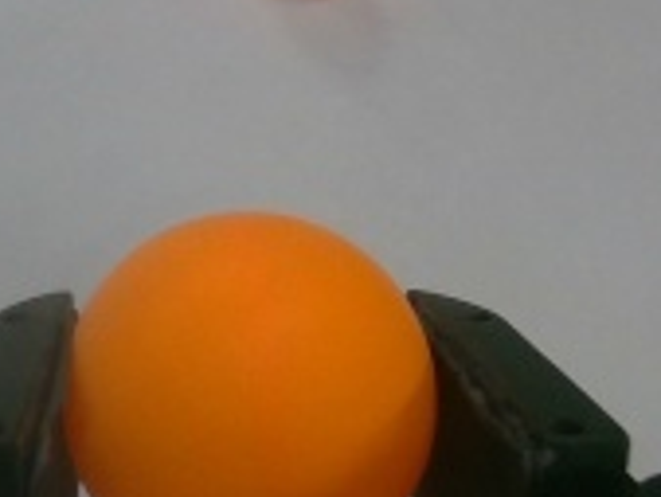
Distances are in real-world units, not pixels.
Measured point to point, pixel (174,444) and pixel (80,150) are 16.8 cm apart.
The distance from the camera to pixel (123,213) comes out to 22.2 cm.
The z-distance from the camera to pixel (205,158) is 24.2 cm.
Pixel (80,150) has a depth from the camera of 22.7 cm.
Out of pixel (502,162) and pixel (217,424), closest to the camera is pixel (217,424).
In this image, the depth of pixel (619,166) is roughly 30.7 cm.
